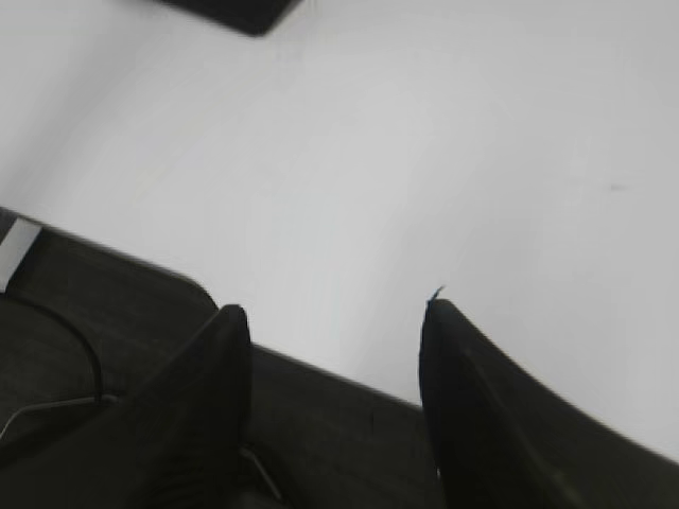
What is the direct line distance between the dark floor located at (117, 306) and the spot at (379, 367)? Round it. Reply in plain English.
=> The spot at (379, 367) lies at a distance from the dark floor located at (117, 306) of about 107 cm.
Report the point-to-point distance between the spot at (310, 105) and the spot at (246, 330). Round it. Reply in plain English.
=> The real-world distance between the spot at (310, 105) and the spot at (246, 330) is approximately 30 cm.
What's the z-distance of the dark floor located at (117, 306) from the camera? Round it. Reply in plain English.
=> The dark floor located at (117, 306) sits 123 cm from the camera.
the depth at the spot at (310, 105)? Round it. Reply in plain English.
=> The spot at (310, 105) is at a depth of 39 cm.
